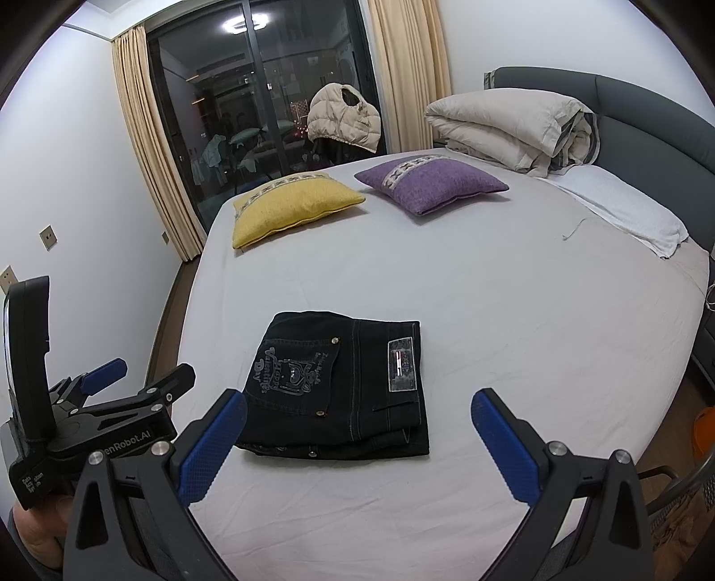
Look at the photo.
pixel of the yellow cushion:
x=291, y=206
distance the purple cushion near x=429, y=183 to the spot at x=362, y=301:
0.497 meters
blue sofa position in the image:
can't see any blue sofa
